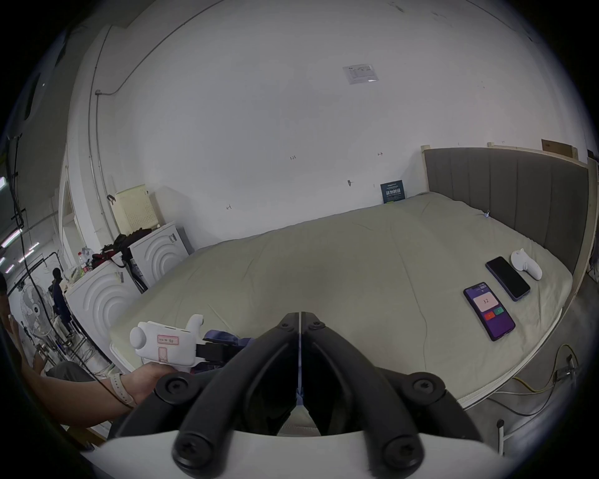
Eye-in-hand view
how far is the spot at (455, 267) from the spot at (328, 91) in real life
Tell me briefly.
Close to 128 centimetres.

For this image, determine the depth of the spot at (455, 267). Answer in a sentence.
The spot at (455, 267) sits about 38 centimetres away.

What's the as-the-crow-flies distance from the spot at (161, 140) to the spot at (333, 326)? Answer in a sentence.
They're about 207 centimetres apart.

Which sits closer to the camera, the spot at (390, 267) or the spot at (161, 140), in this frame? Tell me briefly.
the spot at (390, 267)

